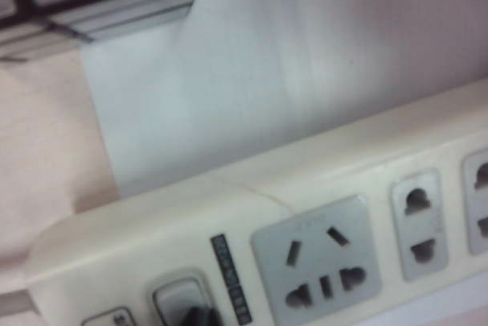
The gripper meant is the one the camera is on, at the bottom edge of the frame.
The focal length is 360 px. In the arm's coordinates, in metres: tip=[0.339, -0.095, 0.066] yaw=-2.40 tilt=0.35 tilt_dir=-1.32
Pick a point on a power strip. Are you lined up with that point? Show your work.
Power strip: pixel (311, 217)
Where the gripper would land: (200, 304)
Error right in the picture ≈ 0.030 m
Error up in the picture ≈ 0.024 m
Picture right, in the arm's axes = (cos(yaw), sin(yaw)) = (cos(-2.40), sin(-2.40)) = (-0.737, -0.675)
Picture up, in the arm's axes = (-sin(yaw), cos(yaw)) = (0.675, -0.737)
Move = error right · picture right + error up · picture up = 0.030 · (-0.737, -0.675) + 0.024 · (0.675, -0.737) = (-0.006, -0.038) m
Goal = tip + move = (0.339, -0.095) + (-0.006, -0.038) = (0.333, -0.133) m
Length of the move = √((-0.006)² + (-0.038)²) = 0.038 m
Lined up (within 0.02 m)? 0.038 ≥ 0.02, so no
